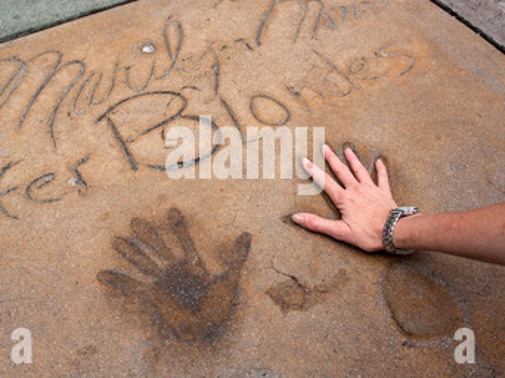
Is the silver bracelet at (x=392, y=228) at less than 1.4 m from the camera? Yes.
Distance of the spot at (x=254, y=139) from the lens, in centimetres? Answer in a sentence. The camera is separated from the spot at (x=254, y=139) by 83 cm.
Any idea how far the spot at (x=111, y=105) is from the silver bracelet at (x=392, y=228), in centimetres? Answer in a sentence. Between the spot at (x=111, y=105) and the silver bracelet at (x=392, y=228), the distance is 44 cm.
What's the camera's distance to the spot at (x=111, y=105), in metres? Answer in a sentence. From where the picture was taken, the spot at (x=111, y=105) is about 0.88 m away.
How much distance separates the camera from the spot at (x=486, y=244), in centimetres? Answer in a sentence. The spot at (x=486, y=244) has a depth from the camera of 60 cm.
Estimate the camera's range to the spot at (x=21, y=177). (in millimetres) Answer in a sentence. The camera is separated from the spot at (x=21, y=177) by 794 mm.
